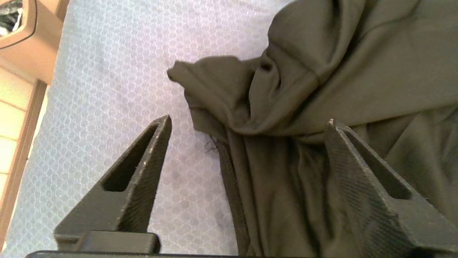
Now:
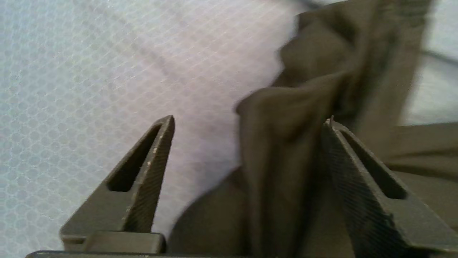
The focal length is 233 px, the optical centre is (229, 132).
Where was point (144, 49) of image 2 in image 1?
out of view
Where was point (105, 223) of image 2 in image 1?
on the gripper
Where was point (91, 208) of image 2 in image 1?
on the gripper
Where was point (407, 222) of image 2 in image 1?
on the gripper
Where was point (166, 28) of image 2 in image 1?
out of view
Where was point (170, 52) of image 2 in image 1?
out of view
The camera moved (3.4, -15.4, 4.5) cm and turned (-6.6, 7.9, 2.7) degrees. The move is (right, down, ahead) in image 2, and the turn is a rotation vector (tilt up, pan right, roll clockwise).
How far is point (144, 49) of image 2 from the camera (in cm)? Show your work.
In image 1: out of view, so can't triangulate
Estimated depth ≈ 18.1 cm
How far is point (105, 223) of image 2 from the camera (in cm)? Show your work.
In image 1: it moves with the camera, so can't triangulate
Estimated depth ≈ 4.8 cm
